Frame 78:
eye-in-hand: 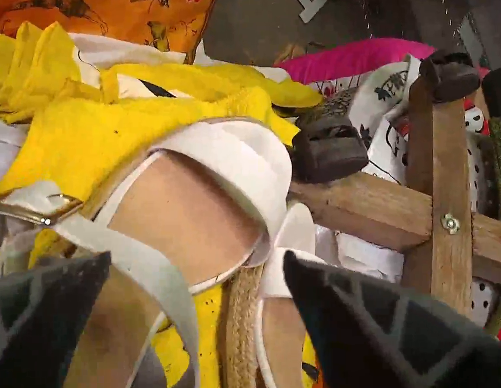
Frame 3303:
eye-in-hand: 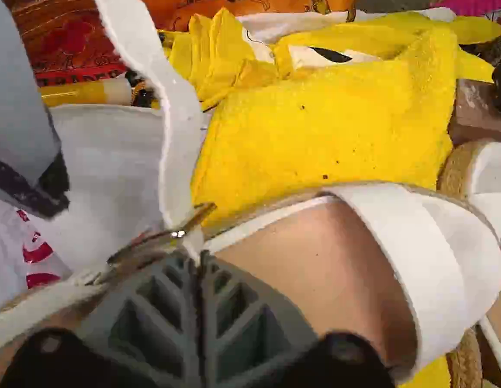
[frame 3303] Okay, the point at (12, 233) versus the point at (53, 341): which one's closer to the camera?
The point at (53, 341)
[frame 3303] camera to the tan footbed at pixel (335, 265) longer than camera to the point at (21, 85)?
Yep
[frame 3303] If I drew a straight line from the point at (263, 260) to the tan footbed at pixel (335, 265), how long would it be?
3.3 centimetres
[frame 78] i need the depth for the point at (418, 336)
8.9 centimetres
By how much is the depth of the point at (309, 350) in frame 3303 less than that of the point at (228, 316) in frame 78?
18.9 centimetres
